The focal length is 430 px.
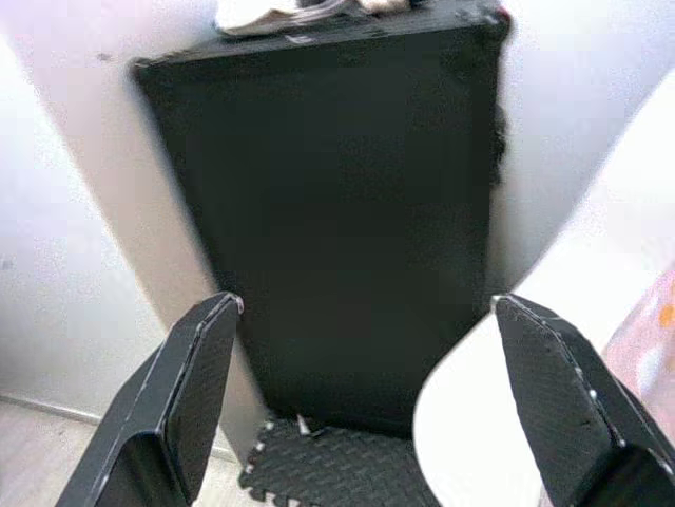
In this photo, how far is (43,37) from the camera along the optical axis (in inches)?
18.12

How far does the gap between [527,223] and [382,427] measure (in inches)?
19.88

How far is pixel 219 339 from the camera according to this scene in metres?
0.10

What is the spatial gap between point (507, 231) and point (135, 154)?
0.67 meters

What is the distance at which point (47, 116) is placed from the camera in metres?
0.50

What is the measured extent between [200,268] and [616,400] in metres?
0.71

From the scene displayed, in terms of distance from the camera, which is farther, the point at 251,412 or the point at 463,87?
the point at 251,412

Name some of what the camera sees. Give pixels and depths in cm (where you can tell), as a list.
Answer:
- black foam mat (328, 469): 89.0 cm
- white chair (474, 407)

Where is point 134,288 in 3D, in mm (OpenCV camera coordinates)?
(-312, 55, 647)

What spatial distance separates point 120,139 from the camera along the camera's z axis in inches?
21.61

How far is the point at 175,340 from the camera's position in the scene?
0.08 m

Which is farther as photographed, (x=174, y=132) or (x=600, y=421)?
(x=174, y=132)

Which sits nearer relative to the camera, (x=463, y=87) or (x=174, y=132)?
(x=463, y=87)

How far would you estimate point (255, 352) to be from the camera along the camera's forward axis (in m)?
0.84

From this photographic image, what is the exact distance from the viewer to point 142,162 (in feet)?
1.91

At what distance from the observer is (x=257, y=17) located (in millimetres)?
598

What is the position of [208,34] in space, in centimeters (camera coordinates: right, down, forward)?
(-19.2, -31.6, 61.9)

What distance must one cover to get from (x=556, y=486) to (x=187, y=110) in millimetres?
595
